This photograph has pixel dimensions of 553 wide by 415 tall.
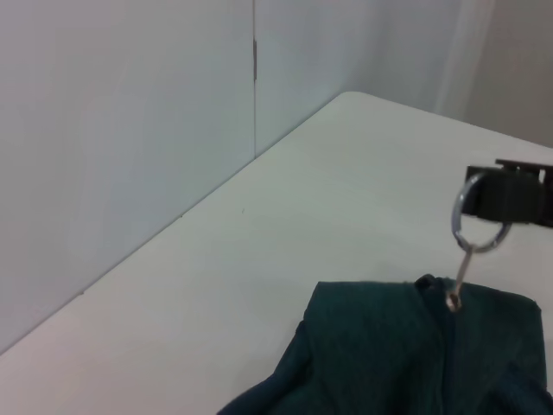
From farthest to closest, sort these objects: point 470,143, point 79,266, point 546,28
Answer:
point 546,28 → point 470,143 → point 79,266

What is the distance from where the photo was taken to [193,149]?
1.682ft

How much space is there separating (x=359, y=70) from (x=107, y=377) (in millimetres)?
558

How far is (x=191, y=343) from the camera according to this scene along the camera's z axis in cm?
42.4

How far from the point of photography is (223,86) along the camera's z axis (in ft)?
1.68

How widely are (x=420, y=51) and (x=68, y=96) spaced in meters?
0.74

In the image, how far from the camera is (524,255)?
51.2 cm

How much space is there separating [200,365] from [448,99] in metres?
1.02

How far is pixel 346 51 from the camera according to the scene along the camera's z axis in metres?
0.71

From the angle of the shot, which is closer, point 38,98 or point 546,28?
point 38,98

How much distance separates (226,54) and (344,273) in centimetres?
23.2

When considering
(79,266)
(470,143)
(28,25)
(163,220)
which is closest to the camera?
(28,25)

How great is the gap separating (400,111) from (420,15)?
25.0 cm

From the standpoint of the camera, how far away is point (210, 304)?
45.6cm

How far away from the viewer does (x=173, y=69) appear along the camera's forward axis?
0.44 metres

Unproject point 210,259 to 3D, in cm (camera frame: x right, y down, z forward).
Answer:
(-5.8, 4.7, 49.8)

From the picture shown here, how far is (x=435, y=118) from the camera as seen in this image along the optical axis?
0.71 m

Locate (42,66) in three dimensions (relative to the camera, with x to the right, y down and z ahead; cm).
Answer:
(-14.7, -9.2, 34.1)

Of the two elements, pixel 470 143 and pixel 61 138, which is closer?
pixel 61 138

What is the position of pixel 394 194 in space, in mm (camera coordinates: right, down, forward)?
(136, -16, 581)

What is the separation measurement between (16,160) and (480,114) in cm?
124.2

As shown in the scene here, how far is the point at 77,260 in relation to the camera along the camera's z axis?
0.44 metres
